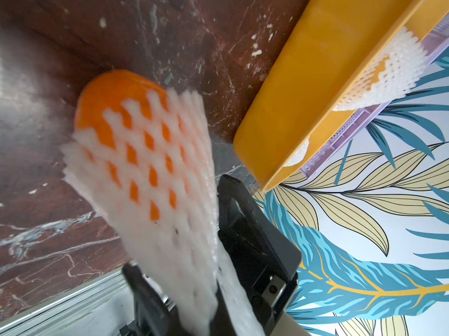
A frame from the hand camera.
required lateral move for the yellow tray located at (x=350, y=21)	right
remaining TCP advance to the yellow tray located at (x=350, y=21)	8.9 centimeters
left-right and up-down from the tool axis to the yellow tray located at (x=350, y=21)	right by 9.7 centimeters, up by 10.8 centimeters
